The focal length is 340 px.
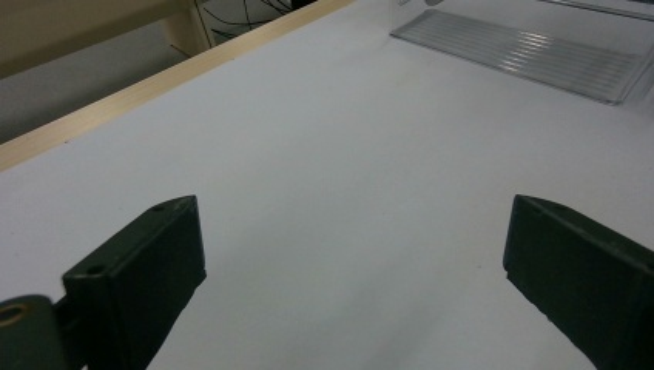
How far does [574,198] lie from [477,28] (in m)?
0.287

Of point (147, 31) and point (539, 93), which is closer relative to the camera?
point (539, 93)

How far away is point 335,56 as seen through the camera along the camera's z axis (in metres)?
0.413

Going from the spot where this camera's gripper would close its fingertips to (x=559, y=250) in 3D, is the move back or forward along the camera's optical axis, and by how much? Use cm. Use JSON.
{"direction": "back", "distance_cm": 3.5}

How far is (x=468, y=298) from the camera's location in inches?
7.69

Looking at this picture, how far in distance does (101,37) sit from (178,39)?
0.678 metres

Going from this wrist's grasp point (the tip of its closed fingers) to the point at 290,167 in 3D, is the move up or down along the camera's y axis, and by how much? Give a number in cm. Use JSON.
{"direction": "up", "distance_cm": 2.3}

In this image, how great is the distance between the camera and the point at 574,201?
23.8cm

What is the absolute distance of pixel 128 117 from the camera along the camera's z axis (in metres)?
0.352

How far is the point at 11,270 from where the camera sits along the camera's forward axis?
229 millimetres

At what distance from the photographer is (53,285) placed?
0.717ft

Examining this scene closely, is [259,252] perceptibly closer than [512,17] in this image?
Yes

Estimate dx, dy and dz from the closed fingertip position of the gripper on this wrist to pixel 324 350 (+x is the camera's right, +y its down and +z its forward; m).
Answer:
(-0.011, 0.082, 0.067)

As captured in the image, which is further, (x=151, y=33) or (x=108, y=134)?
(x=151, y=33)

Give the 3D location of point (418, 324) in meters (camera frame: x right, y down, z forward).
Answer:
(0.051, 0.078, 0.187)

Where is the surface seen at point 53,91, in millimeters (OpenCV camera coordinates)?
(-1441, -494, 1743)

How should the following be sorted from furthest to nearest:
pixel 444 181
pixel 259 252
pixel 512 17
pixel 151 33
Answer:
pixel 151 33 → pixel 512 17 → pixel 444 181 → pixel 259 252

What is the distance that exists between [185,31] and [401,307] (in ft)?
6.608

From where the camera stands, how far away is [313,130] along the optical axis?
0.316 metres

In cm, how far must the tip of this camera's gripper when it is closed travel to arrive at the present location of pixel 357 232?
12.2

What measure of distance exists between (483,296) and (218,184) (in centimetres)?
20.9

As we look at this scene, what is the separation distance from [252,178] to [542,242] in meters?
0.226

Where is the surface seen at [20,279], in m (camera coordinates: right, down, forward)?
(-0.206, 0.063, 0.224)

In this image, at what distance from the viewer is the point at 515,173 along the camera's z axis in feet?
0.854

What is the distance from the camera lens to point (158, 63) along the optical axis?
188.8 cm

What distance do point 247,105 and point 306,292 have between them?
0.221m

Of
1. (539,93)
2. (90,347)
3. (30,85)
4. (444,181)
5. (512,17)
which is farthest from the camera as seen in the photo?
(30,85)
